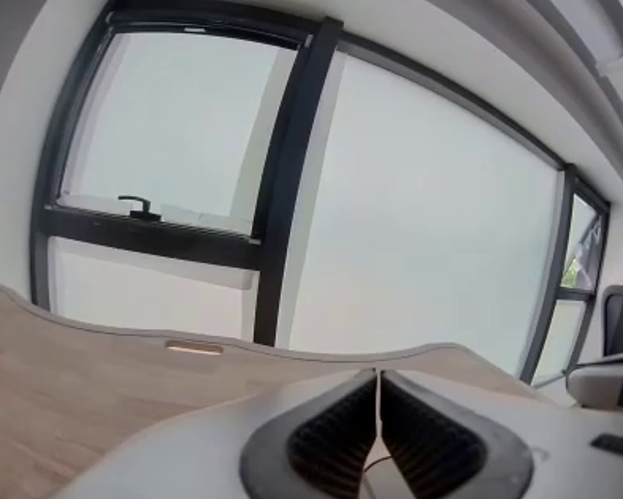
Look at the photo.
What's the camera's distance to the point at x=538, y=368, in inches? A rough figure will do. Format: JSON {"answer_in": 47}
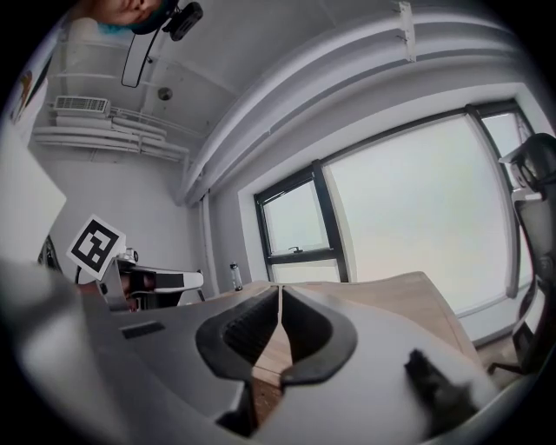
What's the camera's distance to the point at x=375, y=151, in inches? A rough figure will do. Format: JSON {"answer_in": 37}
